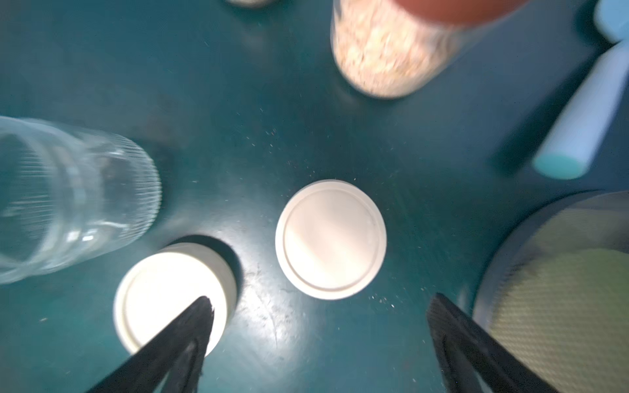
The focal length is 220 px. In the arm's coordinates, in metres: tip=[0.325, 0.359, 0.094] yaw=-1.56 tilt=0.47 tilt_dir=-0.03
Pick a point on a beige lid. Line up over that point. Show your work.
Beige lid: at (330, 238)
Going straight down, the gripper lands at: (314, 257)
Offset right in the picture ≈ 0.012 m
Offset up in the picture ≈ 0.014 m
Picture right, in the arm's axes = (cos(yaw), sin(yaw)) = (cos(-1.56), sin(-1.56)) = (0.011, -1.000)
Picture up, in the arm's axes = (-sin(yaw), cos(yaw)) = (1.000, 0.011)
Move = offset right · picture right + offset up · picture up = 0.012 · (0.011, -1.000) + 0.014 · (1.000, 0.011) = (0.014, -0.012) m
New position = tip + move = (0.325, 0.359) + (0.014, -0.012) = (0.339, 0.347) m
Distance to move = √(0.014² + (-0.012)²) = 0.018 m
Lined up already (within 0.02 m)? 0.018 < 0.02, so yes
